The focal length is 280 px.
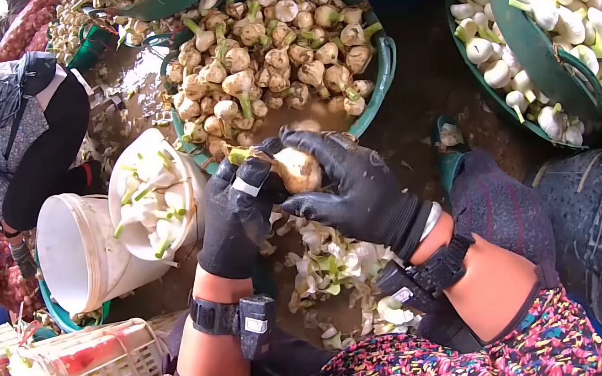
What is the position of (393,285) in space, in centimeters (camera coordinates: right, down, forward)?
(9.2, 9.6, 25.5)

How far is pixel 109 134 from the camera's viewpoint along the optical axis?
37.34 inches

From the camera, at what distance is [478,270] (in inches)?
8.10

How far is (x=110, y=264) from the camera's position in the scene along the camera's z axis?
0.533 metres

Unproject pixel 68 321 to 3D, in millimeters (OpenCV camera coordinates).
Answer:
(-887, 520, 710)

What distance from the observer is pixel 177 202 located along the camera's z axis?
558 millimetres

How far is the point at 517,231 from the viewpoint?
0.230 metres

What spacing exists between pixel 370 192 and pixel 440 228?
0.072 m

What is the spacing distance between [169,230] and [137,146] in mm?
229

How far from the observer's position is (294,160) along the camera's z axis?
0.267 meters

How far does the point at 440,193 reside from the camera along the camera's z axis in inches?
26.48

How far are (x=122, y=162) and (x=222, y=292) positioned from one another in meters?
0.514

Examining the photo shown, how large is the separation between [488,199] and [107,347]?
641 mm

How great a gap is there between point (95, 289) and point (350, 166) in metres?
0.615

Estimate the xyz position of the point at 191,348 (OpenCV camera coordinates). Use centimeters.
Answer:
(-11.6, 17.3, 25.2)

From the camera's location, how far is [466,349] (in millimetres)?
260

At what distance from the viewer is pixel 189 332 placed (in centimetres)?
26.3

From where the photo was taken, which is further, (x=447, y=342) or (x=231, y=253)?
(x=447, y=342)

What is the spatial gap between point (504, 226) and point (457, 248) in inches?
3.38
